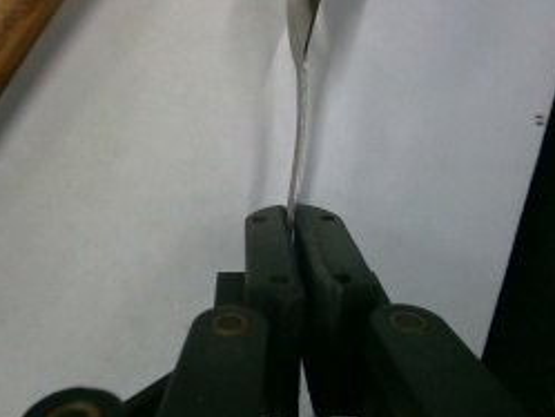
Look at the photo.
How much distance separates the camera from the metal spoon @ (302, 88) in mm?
~124mm
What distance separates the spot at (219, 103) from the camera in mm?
~123mm
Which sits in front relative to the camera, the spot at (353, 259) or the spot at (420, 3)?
The spot at (353, 259)
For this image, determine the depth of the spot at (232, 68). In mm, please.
~123mm
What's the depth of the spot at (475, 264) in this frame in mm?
~125mm
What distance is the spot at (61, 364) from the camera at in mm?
~117mm
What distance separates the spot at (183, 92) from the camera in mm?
~122mm
